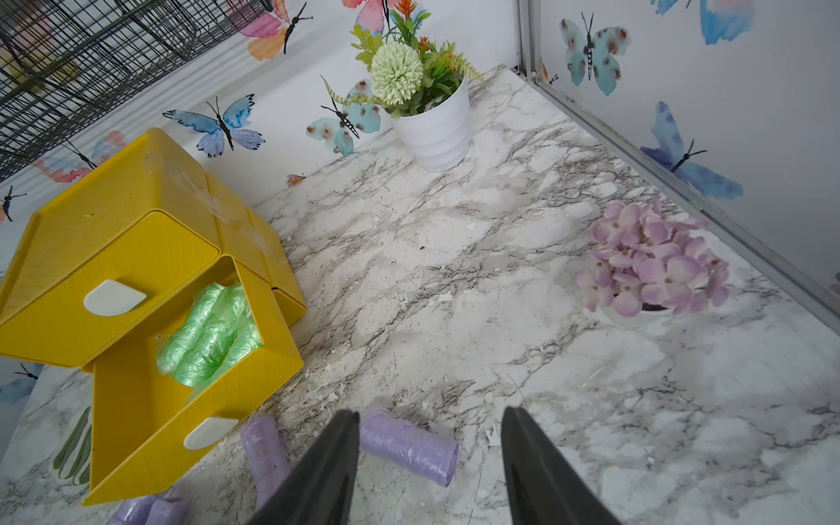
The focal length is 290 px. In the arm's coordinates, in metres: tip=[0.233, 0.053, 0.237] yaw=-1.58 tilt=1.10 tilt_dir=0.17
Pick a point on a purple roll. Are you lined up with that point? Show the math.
Purple roll: pixel (421, 451)
Where the gripper would land, going straight down: (503, 462)
Error right in the picture ≈ -0.070 m
Error up in the picture ≈ 0.007 m
Picture right, in the arm's axes = (cos(yaw), sin(yaw)) = (cos(-1.58), sin(-1.58)) = (-0.009, -1.000)
Picture up, in the arm's axes = (-sin(yaw), cos(yaw)) = (1.000, -0.009)
Move = error right × picture right + error up × picture up = -0.070 × (-0.009, -1.000) + 0.007 × (1.000, -0.009) = (0.008, 0.070) m
Target = tip + move = (0.233, 0.053) + (0.008, 0.070) = (0.241, 0.123) m
Length of the move = √(0.008² + 0.070²) = 0.070 m
Lined up (within 0.02 m)? 0.070 ≥ 0.02, so no
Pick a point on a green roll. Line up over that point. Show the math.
Green roll: pixel (185, 336)
Where the gripper would land, going straight down: (503, 462)
Error right in the picture ≈ -0.323 m
Error up in the picture ≈ 0.109 m
Picture right, in the arm's axes = (cos(yaw), sin(yaw)) = (cos(-1.58), sin(-1.58)) = (-0.009, -1.000)
Picture up, in the arm's axes = (-sin(yaw), cos(yaw)) = (1.000, -0.009)
Move = error right × picture right + error up × picture up = -0.323 × (-0.009, -1.000) + 0.109 × (1.000, -0.009) = (0.112, 0.322) m
Target = tip + move = (0.233, 0.053) + (0.112, 0.322) = (0.345, 0.375) m
Length of the move = √(0.112² + 0.322²) = 0.341 m
Lined up to begin with (within 0.02 m)? 0.341 ≥ 0.02, so no
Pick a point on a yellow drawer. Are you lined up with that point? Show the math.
Yellow drawer: pixel (144, 420)
Where the gripper would land, going straight down: (503, 462)
Error right in the picture ≈ -0.368 m
Error up in the picture ≈ 0.035 m
Picture right, in the arm's axes = (cos(yaw), sin(yaw)) = (cos(-1.58), sin(-1.58)) = (-0.009, -1.000)
Picture up, in the arm's axes = (-sin(yaw), cos(yaw)) = (1.000, -0.009)
Move = error right × picture right + error up × picture up = -0.368 × (-0.009, -1.000) + 0.035 × (1.000, -0.009) = (0.038, 0.368) m
Target = tip + move = (0.233, 0.053) + (0.038, 0.368) = (0.271, 0.421) m
Length of the move = √(0.038² + 0.368²) = 0.370 m
Lined up (within 0.02 m)? 0.370 ≥ 0.02, so no
